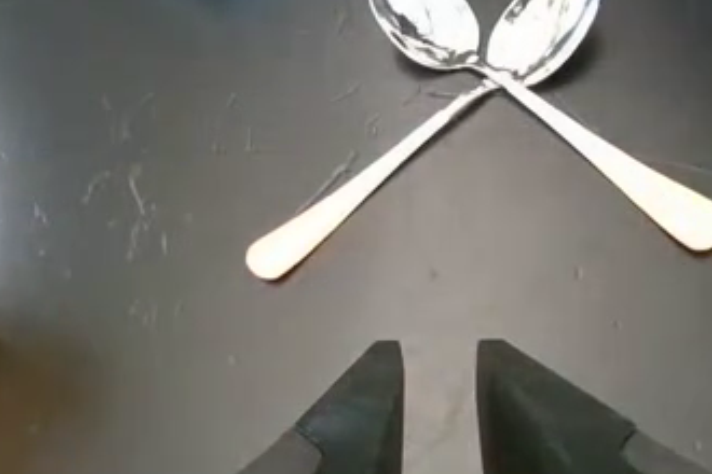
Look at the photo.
<question>How far does the spoon at column 419, row 5 sit from the gripper fingertips?</question>
<answer>207 mm</answer>
